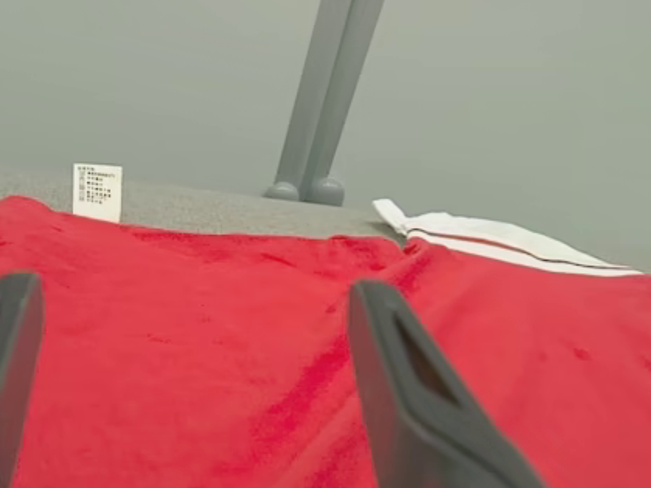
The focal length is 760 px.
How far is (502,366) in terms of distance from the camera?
364 mm

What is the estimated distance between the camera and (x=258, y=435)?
0.275 metres

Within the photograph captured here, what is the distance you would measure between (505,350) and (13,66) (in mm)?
512

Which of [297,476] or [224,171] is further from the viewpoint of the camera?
[224,171]

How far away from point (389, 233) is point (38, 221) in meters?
0.225

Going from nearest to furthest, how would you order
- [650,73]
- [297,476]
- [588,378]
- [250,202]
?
[297,476] → [588,378] → [250,202] → [650,73]

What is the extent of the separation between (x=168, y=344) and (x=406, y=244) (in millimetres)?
183

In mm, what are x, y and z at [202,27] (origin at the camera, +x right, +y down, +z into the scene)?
(-114, -202, 701)

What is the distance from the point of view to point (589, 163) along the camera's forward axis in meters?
0.933

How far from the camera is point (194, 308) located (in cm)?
33.8

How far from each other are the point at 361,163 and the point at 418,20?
156 mm

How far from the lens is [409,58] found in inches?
31.45

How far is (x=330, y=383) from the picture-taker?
0.315 metres

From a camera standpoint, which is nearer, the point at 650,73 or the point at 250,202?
the point at 250,202

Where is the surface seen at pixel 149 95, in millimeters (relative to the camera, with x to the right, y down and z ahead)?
(-168, -144, 716)

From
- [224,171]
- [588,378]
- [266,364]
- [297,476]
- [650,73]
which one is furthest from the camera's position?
[650,73]

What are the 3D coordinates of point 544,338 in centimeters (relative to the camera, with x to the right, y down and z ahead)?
(10.5, 4.6, 39.9)

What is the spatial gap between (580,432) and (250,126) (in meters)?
0.504

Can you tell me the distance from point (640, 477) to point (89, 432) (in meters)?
0.216

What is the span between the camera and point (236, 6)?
702mm

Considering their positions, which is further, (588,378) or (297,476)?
(588,378)

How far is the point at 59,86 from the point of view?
0.684 meters

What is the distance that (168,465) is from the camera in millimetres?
252
